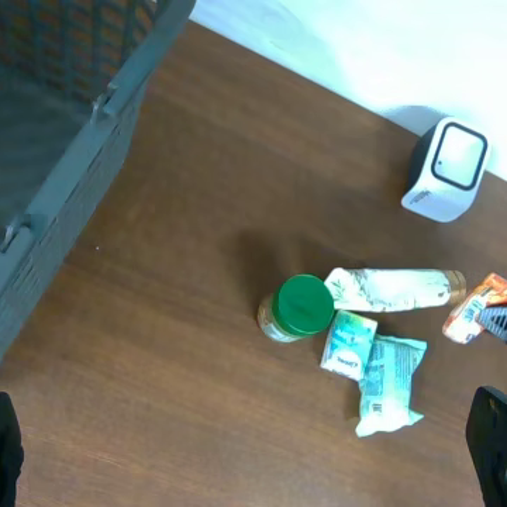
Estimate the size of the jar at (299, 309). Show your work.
Real size ≈ 9.0 cm
Opposite edges: (267, 334), (326, 289)
Apparent size = √((326 − 267)² + (334 − 289)²) = 74 px
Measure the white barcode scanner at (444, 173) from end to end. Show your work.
Real size ≈ 14.0 cm
Opposite edges: (430, 217), (461, 122)
Apparent size = √((461 − 430)² + (217 − 122)²) = 100 px
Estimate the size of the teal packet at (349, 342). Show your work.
Real size ≈ 7.4 cm
Opposite edges: (339, 373), (358, 316)
Apparent size = √((358 − 339)² + (373 − 316)²) = 60 px
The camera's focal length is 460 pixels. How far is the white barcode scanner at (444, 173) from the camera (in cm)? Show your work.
Depth = focal length × real size ÷ apparent size = 460 × 14.0 ÷ 100 = 64.4 cm
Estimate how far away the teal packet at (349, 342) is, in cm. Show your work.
Depth = focal length × real size ÷ apparent size = 460 × 7.4 ÷ 60 = 56.7 cm
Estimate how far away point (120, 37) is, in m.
0.46
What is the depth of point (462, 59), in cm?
60.8
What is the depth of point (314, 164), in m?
0.67
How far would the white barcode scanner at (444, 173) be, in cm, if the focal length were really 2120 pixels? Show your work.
Depth = focal length × real size ÷ apparent size = 2120 × 14.0 ÷ 100 = 296.8 cm
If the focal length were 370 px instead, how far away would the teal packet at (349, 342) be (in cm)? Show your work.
Depth = focal length × real size ÷ apparent size = 370 × 7.4 ÷ 60 = 45.6 cm
